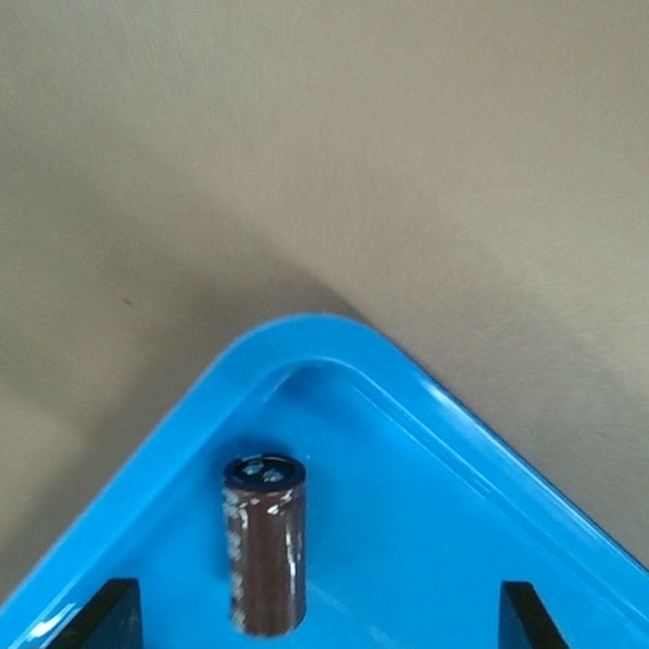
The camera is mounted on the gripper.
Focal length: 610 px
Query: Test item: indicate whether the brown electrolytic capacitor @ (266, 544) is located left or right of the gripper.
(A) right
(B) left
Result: (B) left
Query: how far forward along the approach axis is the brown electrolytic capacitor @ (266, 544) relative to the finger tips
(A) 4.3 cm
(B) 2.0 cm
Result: (A) 4.3 cm
